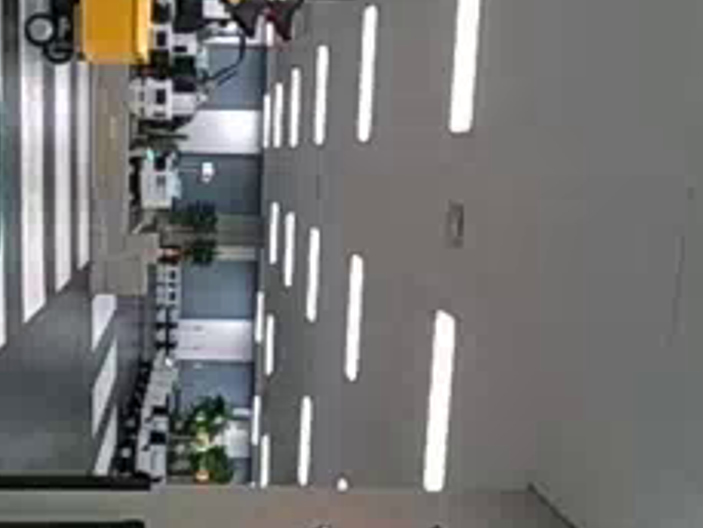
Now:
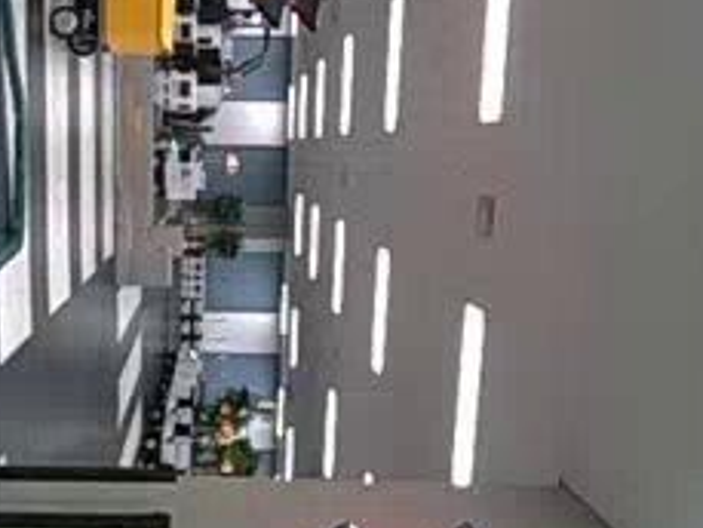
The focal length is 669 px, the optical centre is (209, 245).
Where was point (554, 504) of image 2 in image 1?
[523, 507]
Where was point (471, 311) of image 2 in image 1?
[442, 318]
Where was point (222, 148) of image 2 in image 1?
[197, 157]
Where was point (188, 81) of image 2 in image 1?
[164, 89]
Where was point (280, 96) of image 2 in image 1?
[256, 105]
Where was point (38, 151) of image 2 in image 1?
[13, 159]
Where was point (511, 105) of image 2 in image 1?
[480, 114]
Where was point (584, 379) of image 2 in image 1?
[551, 383]
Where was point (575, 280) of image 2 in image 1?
[542, 287]
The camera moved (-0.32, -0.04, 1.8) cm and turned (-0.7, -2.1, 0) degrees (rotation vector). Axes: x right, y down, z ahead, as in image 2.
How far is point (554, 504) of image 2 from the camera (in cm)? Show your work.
Same point in image 1: (523, 507)
Lens distortion: small
Corrected for the turn = (523, 507) rotated by (0.7, 2.1, 0) degrees = (552, 502)
Disparity in x = 552 − 554 = -2 px, too small to triangulate
Depth by eye ≈ 291.5 cm
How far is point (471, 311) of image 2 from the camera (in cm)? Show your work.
Same point in image 1: (442, 318)
Lens distortion: small
Corrected for the turn = (442, 318) rotated by (0.7, 2.1, 0) degrees = (470, 311)
Disparity in x = 470 − 471 = -1 px, too small to triangulate
Depth by eye ≈ 423.5 cm
